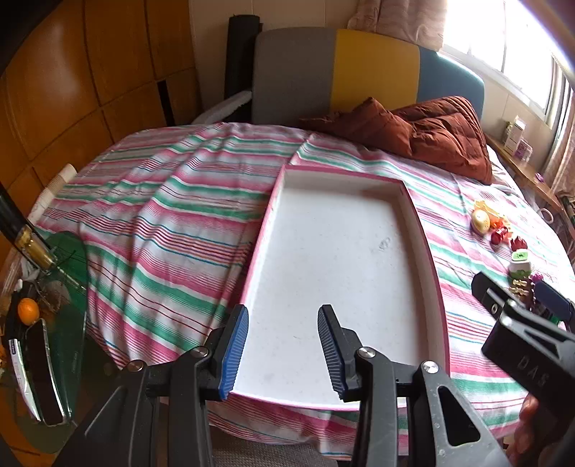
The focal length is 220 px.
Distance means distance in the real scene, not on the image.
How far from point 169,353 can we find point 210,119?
0.745 metres

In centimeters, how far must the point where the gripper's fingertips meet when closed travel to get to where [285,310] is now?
7.8

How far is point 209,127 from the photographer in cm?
50.2

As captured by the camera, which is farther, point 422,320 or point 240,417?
point 422,320

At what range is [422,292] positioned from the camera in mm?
207

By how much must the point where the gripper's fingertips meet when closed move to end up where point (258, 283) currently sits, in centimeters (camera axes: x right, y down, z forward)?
(-2.5, -0.2, 9.3)

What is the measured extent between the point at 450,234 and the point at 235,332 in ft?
1.108

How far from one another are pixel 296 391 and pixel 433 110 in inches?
31.12

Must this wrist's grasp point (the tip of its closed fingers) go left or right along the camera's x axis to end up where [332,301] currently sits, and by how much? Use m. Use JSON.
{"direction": "right", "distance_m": 0.049}

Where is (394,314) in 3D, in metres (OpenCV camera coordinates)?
(0.113, 0.064, 0.196)

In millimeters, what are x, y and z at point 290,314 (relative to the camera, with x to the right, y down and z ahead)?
(8, 59, 203)

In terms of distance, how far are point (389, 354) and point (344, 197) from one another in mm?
218

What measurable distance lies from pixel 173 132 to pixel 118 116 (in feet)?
1.567

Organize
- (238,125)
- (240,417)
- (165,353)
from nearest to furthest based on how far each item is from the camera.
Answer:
1. (240,417)
2. (165,353)
3. (238,125)

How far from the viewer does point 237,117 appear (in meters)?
0.973

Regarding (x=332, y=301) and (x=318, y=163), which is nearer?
(x=332, y=301)

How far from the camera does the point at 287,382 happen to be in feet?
0.536

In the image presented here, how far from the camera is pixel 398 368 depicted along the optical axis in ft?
0.226

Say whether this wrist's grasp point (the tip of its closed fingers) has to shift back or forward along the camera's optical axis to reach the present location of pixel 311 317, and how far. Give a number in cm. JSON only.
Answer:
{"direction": "forward", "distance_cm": 7.0}

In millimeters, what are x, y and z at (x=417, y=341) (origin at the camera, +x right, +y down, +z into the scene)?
(132, 89, 176)

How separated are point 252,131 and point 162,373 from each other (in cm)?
52.8

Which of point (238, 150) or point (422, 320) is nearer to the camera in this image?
point (422, 320)

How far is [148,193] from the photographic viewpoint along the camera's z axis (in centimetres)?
34.5

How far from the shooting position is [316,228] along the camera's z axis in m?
0.268

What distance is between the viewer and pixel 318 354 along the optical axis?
7.02 inches

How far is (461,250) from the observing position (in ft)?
0.826

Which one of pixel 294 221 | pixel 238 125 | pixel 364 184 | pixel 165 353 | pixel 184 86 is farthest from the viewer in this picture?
pixel 184 86
